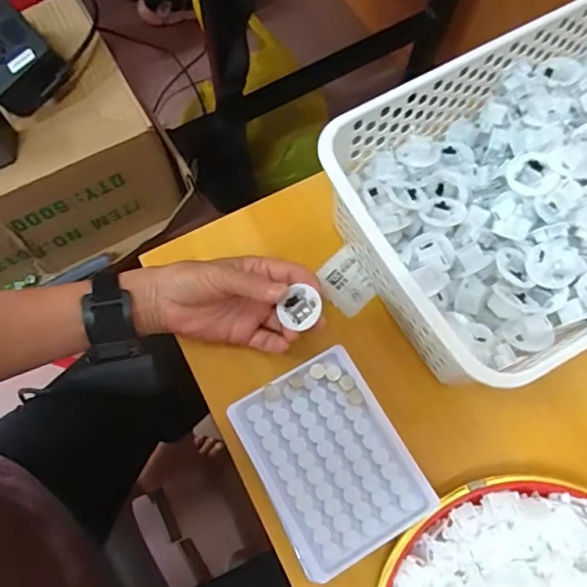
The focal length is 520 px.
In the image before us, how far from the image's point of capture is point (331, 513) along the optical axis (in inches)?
13.82

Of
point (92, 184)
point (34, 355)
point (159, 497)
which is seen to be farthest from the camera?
point (159, 497)

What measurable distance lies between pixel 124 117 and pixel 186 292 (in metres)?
0.206

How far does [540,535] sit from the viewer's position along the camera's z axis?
348 millimetres

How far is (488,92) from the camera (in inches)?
16.81

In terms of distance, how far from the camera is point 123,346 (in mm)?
399

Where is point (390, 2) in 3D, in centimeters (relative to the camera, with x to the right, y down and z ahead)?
(18.5, -55.7, 102.2)

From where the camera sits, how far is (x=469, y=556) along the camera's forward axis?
0.345 m

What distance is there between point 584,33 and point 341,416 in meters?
0.357

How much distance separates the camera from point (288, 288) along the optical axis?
0.366 meters

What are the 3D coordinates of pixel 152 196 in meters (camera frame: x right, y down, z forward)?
(-0.154, -0.106, 0.571)

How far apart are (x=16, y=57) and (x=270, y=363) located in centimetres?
35.5

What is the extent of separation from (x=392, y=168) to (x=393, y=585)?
292 millimetres

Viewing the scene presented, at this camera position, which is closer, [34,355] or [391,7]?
[34,355]

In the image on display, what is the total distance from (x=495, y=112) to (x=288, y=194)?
0.178m

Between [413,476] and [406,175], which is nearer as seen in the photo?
[413,476]

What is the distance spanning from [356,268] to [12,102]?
360 millimetres

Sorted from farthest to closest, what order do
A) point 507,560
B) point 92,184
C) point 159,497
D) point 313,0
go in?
point 313,0 > point 159,497 > point 92,184 > point 507,560

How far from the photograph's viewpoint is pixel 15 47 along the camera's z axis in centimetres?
46.1

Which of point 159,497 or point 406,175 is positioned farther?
point 159,497

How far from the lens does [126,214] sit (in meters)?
0.573

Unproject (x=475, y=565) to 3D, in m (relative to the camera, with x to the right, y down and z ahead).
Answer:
(0.119, 0.178, 0.343)

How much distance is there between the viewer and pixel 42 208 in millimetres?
497
